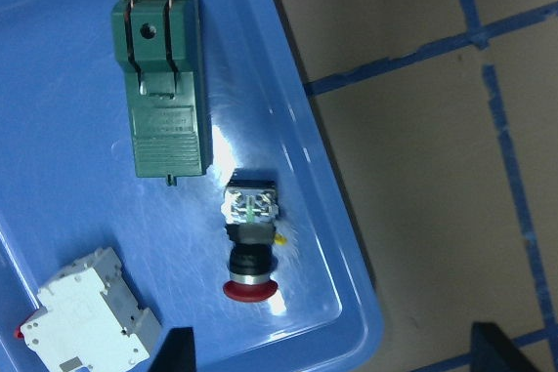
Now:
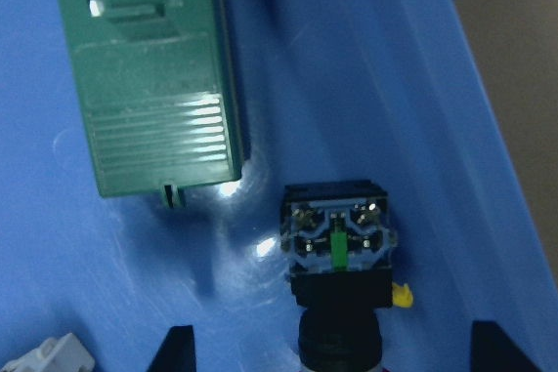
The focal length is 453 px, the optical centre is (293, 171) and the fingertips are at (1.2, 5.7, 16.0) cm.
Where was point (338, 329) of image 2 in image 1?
[248, 253]
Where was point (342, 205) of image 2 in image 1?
[253, 192]
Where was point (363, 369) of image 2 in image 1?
[261, 273]
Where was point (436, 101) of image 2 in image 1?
[300, 147]
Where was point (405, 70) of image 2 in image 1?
[289, 130]
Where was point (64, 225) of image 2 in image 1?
[113, 189]
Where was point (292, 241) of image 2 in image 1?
[228, 208]
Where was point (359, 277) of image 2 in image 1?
[259, 228]
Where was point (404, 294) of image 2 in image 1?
[280, 238]
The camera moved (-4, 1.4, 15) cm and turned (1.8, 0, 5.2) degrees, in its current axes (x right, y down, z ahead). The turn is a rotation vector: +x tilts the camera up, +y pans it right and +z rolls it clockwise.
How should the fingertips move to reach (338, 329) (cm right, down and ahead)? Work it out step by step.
Match in image 1: (248, 253)
Lens distortion: small
Without the rotation = (248, 253) rotated by (-1.8, 0, -5.2) degrees = (256, 272)
Shift in x = 256 - 338 = -82 px
Pixels from centre = 256 - 293 = -37 px
Depth = (focal length * move right - pixels from centre * move ahead) / shift = (453 * (-4) - (-37) * 15) / (-82) = (-1812 - (-555)) / (-82) = -1257 / (-82) = 15.3 cm
Right of the camera = (x - centre x) * depth / focal length = (338 - 293) * 15.3 / 453 = 1.5 cm
Down from the camera = (y - centre y) * depth / focal length = (329 - 171) * 15.3 / 453 = 5.3 cm
Offset = (right, down, depth) - fingertips = (1.5, 5.3, 15.3) - (1.2, 5.7, 16.0) = (0.3, -0.4, -0.7) cm
If I closed now, would that point be between the fingertips? yes
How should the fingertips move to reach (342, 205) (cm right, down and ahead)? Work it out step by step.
Match in image 1: (253, 192)
Lens distortion: small
Without the rotation = (253, 192) rotated by (-1.8, 0, -5.2) degrees = (256, 210)
Shift in x = 256 - 342 = -86 px
Pixels from centre = 256 - 293 = -37 px
Depth = (focal length * move right - pixels from centre * move ahead) / shift = (453 * (-4) - (-37) * 15) / (-86) = (-1812 - (-555)) / (-86) = -1257 / (-86) = 14.6 cm
Right of the camera = (x - centre x) * depth / focal length = (342 - 293) * 14.6 / 453 = 1.6 cm
Down from the camera = (y - centre y) * depth / focal length = (205 - 171) * 14.6 / 453 = 1.1 cm
Offset = (right, down, depth) - fingertips = (1.6, 1.1, 14.6) - (1.2, 5.7, 16.0) = (0.4, -4.6, -1.4) cm
If I closed now, would that point be between the fingertips? no
